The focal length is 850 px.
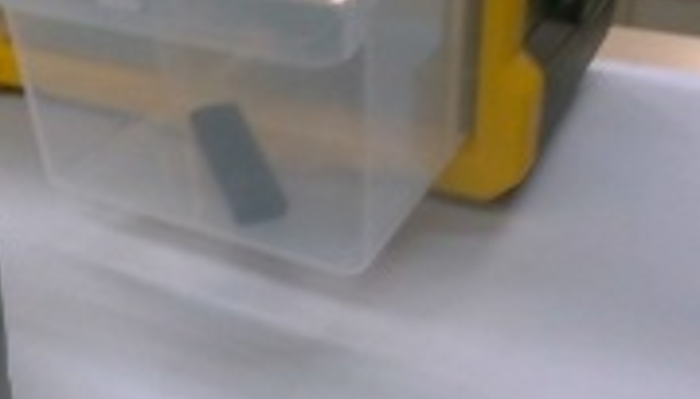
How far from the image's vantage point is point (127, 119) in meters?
0.238

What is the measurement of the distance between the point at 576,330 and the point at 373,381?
6.1 cm

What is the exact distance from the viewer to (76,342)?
241mm

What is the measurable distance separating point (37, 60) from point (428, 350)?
0.138 metres

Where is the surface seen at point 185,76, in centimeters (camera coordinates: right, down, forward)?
(-4.3, -3.2, 22.0)

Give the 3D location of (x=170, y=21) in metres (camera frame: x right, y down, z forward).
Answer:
(-0.043, -0.042, 0.201)

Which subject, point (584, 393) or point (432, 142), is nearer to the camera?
point (584, 393)

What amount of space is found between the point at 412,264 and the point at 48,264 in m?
0.118

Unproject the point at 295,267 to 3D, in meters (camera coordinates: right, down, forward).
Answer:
(-0.018, 0.022, 0.270)

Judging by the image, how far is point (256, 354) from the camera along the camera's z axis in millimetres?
236

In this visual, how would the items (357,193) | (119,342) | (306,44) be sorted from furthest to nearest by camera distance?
(119,342) → (357,193) → (306,44)

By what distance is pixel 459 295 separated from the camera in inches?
10.12

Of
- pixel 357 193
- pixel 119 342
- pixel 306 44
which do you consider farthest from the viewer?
pixel 119 342

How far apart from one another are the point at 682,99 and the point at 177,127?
23.3 centimetres

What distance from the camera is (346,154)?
214 mm

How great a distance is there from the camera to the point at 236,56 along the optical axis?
21.0cm

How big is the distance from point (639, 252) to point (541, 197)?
4.2 centimetres

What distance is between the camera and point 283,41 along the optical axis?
0.189 meters

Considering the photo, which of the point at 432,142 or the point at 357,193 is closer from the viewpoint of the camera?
the point at 357,193

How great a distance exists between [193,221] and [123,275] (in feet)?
0.129

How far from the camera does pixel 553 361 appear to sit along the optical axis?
0.233 meters

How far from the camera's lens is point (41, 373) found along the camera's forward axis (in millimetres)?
231
